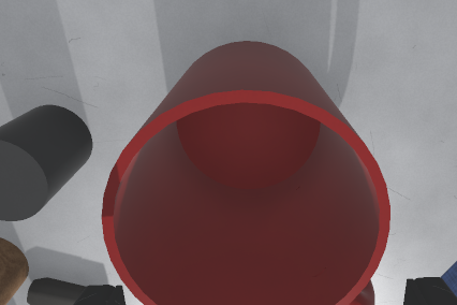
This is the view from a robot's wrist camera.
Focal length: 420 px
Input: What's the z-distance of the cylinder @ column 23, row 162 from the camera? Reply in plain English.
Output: The cylinder @ column 23, row 162 sits about 165 millimeters away.
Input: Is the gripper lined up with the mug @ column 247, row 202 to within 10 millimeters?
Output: No
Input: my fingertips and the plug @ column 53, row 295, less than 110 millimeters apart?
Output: No
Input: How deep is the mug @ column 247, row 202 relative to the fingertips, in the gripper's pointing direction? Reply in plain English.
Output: The mug @ column 247, row 202: 106 millimeters.
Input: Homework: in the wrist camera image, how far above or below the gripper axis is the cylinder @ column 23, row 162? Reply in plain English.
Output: Estimate: 14 millimeters up.
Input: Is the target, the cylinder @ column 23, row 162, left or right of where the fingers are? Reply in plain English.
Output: My answer: left.
